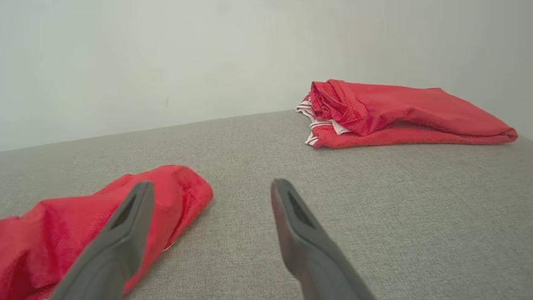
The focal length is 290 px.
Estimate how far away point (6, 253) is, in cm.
16.8
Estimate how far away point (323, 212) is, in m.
0.250
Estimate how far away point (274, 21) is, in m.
0.558
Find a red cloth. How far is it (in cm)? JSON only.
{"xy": [392, 115], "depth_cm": 32.1}
